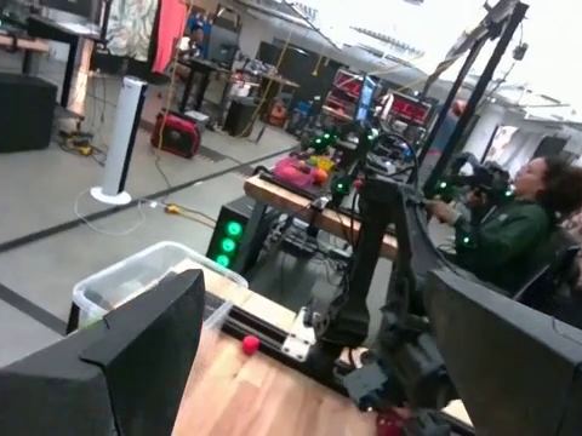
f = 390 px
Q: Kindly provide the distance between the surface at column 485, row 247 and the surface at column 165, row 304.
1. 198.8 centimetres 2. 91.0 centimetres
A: 1
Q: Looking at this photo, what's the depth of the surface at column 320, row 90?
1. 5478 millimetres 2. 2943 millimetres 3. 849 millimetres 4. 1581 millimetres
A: 1
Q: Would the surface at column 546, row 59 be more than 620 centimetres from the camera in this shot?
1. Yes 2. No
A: 2
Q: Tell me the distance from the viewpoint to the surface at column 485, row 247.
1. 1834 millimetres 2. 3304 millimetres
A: 1
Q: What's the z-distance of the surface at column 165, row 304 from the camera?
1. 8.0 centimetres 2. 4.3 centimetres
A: 1
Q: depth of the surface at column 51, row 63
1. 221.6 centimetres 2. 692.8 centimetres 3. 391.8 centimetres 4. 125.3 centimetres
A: 3
